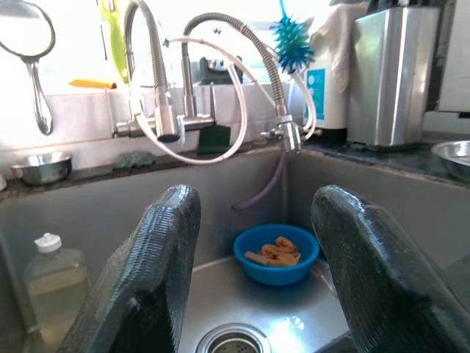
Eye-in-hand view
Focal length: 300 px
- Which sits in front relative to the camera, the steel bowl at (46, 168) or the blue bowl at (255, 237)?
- The steel bowl
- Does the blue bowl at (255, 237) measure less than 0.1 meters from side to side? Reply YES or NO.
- NO
